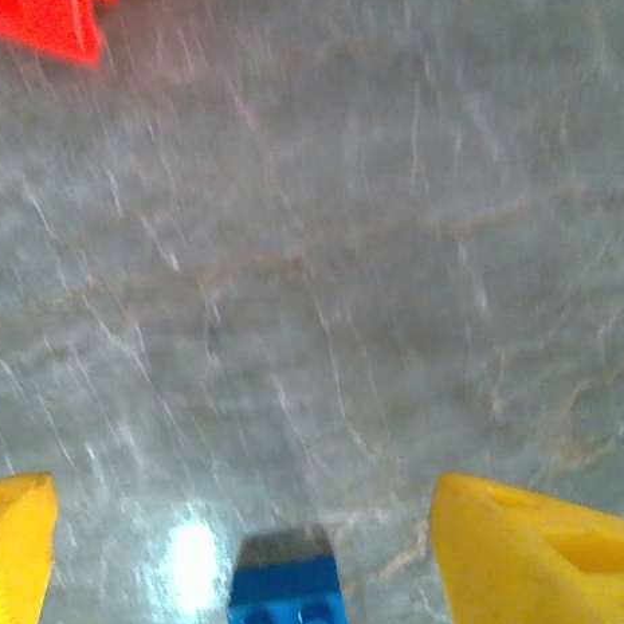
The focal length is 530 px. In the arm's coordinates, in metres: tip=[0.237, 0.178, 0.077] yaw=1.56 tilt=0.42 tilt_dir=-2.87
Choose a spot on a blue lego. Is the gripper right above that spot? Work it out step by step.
Blue lego: pixel (286, 595)
Spot straight below the gripper: (270, 410)
Error right in the image ≈ 0.006 m
Error up in the image ≈ -0.047 m
Image right, in the arm's axes = (cos(yaw), sin(yaw)) = (cos(1.56), sin(1.56)) = (0.011, 1.000)
Image up, in the arm's axes = (-sin(yaw), cos(yaw)) = (-1.000, 0.011)
Move = error right * image right + error up * image up = 0.006 * (0.011, 1.000) + (-0.047) * (-1.000, 0.011) = (0.047, 0.005) m
Target = tip + move = (0.237, 0.178) + (0.047, 0.005) = (0.284, 0.183) m
Length of the move = sqrt(0.047^2 + 0.005^2) = 0.047 m
Lined up (within 0.02 m)? 0.047 >= 0.02, so no
